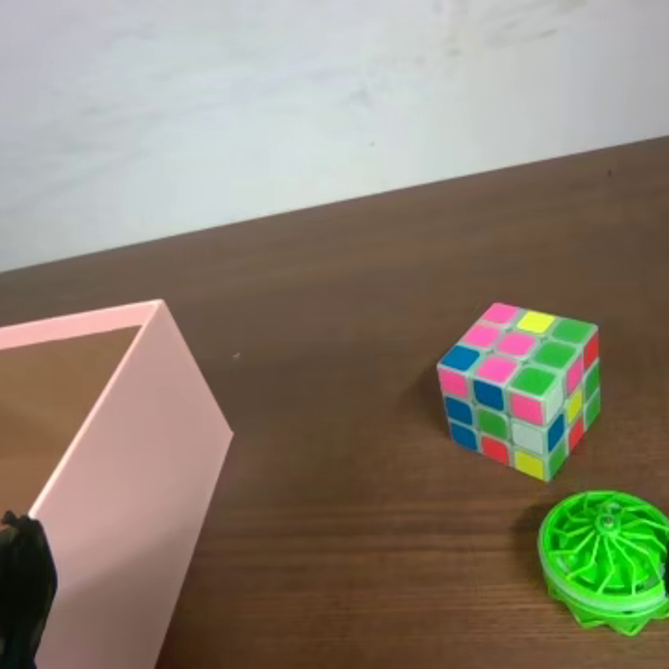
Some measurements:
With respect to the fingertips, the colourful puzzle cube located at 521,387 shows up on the right side of the frame.
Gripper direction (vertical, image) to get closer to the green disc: down.
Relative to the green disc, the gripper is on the left.
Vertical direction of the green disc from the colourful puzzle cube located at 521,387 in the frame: down
